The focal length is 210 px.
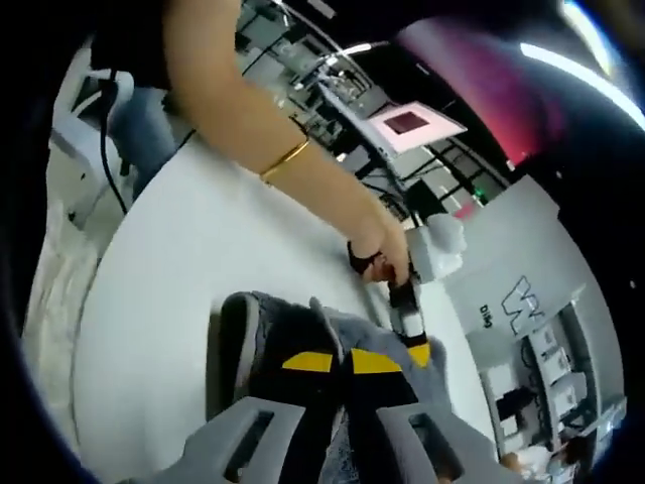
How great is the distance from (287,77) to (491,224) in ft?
17.552

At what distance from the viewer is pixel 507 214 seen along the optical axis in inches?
80.42

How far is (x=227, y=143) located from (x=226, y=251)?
103 mm

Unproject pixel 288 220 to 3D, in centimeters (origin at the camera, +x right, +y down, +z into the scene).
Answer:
(-5.2, -3.6, 23.2)

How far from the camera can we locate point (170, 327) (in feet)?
0.276

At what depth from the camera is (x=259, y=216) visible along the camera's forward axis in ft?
0.640

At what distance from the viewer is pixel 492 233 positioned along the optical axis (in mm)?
2133

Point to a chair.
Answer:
[89, 137]

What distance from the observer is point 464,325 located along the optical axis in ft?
7.164

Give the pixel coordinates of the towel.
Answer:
(264, 318)

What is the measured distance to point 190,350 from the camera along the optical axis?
0.285 feet

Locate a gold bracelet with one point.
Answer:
(284,159)

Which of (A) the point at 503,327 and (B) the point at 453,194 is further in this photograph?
(B) the point at 453,194

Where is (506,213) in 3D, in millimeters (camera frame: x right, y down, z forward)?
(2192, -501, 2055)

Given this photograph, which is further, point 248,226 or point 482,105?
point 482,105

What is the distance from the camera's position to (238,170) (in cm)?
20.4

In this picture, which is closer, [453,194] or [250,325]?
[250,325]

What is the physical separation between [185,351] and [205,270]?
0.182 feet

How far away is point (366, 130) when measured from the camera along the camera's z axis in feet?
1.604

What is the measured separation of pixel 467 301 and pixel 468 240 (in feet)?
2.549
